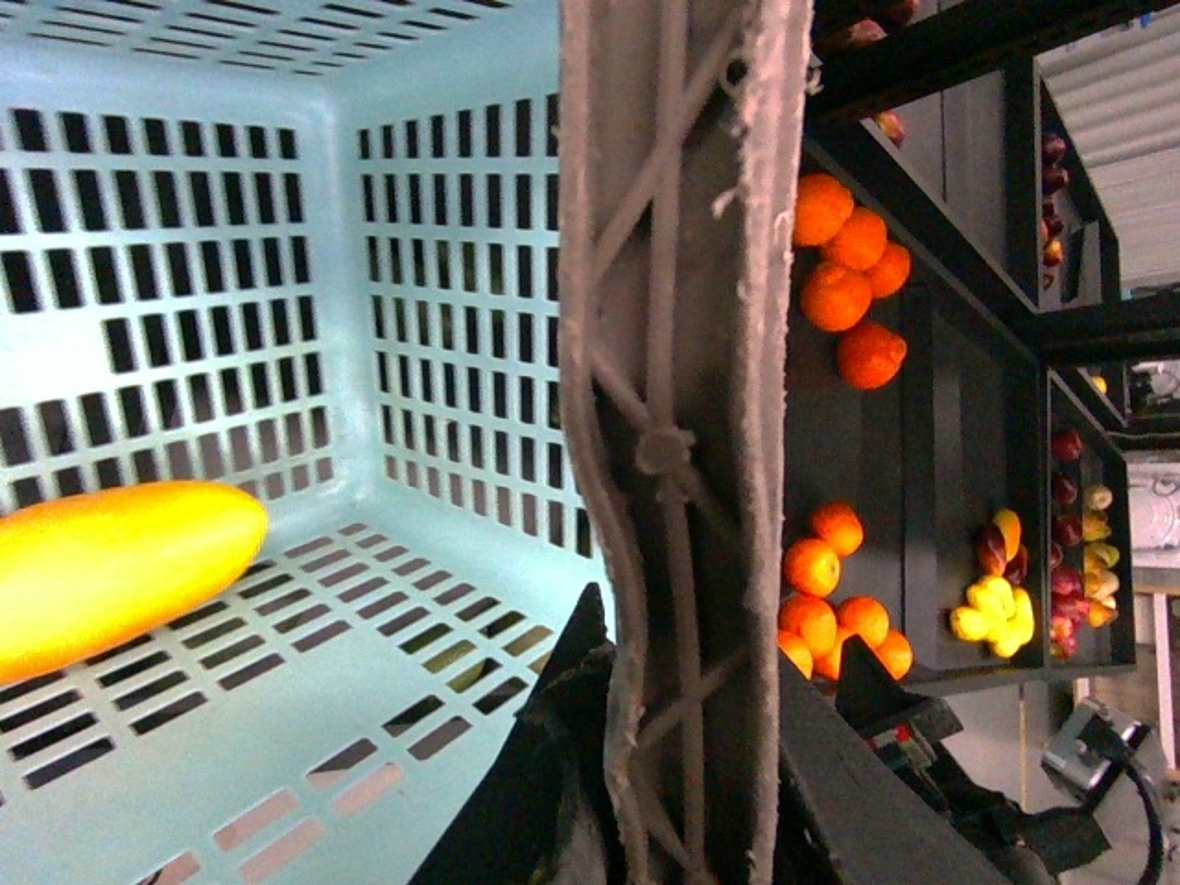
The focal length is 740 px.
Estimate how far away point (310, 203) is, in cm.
32.2
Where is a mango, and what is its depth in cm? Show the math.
Location: (111, 574)
Edges: (98, 491), (145, 633)
Span in pixels = √((145 − 98)² + (633 − 491)²) = 150 px
True span ≈ 5.3 cm
Depth = focal length × true span / span in pixels = 740 × 5.3 / 150 = 26.1 cm
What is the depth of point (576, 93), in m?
0.06
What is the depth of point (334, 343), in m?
0.34
